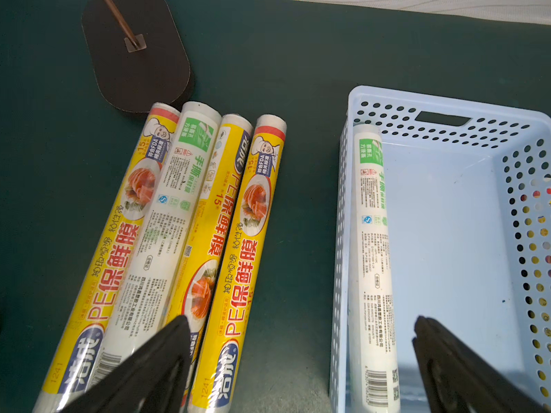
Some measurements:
Input: Please estimate the fingertips' distance from the basket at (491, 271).
Output: 31.8 cm
